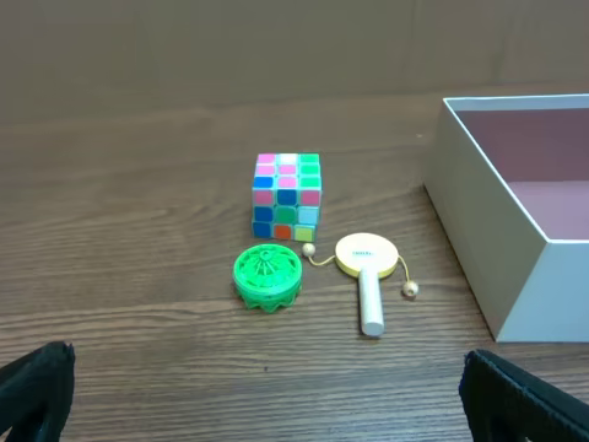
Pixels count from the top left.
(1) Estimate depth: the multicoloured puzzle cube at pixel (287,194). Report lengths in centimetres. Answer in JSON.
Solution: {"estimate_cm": 32.7}
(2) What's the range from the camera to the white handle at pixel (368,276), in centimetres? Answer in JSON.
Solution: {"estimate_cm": 30.8}
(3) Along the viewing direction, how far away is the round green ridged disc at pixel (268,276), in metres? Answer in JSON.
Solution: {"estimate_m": 0.295}
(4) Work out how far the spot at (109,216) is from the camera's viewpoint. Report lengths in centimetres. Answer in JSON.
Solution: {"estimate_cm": 38.8}
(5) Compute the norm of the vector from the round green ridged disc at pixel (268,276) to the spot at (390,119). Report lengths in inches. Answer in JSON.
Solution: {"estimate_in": 13.3}
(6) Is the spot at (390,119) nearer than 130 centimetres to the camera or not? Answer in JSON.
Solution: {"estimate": true}
